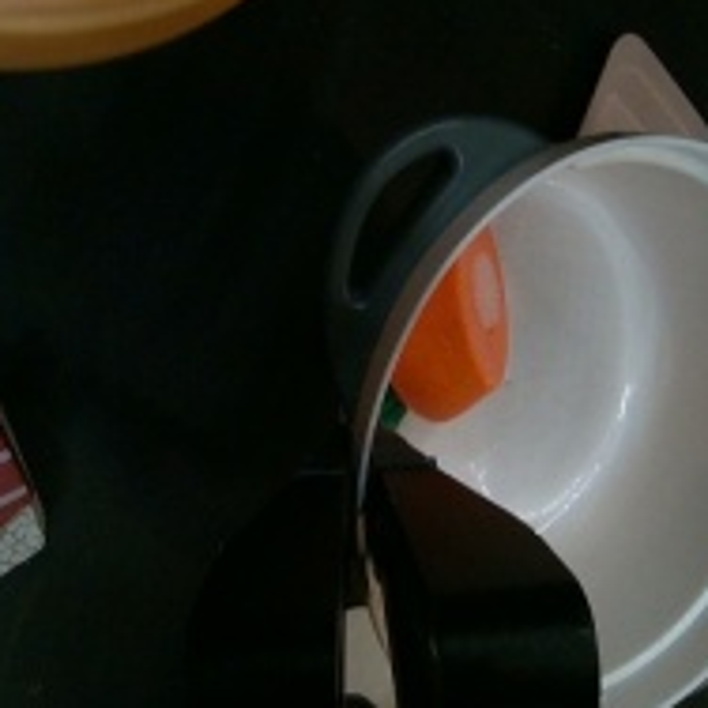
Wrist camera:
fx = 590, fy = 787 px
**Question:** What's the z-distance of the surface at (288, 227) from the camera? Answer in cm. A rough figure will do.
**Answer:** About 20 cm from the camera.

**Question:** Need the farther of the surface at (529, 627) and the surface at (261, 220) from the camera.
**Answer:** The surface at (261, 220) is the more distant one.

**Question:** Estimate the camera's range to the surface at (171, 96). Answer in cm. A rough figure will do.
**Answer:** Somewhere near 18 cm.

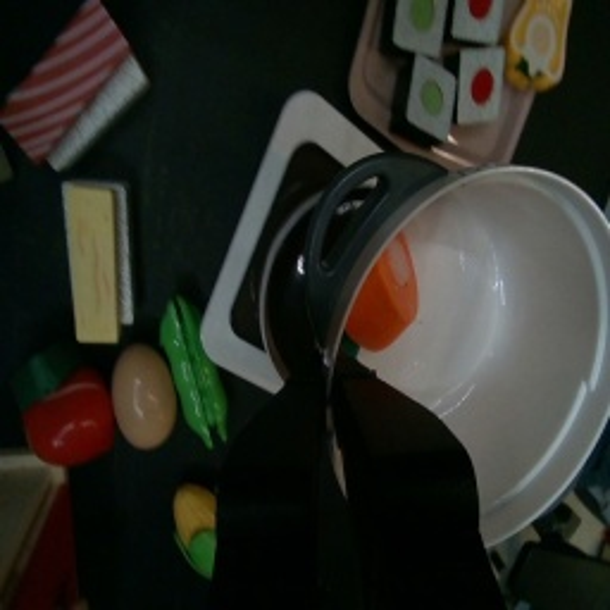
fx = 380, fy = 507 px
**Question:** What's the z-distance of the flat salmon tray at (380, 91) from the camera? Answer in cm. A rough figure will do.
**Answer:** About 28 cm from the camera.

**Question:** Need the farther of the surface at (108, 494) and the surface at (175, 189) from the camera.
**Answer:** The surface at (108, 494) is the more distant one.

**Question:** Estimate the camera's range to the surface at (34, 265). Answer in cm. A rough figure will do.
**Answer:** Somewhere near 25 cm.

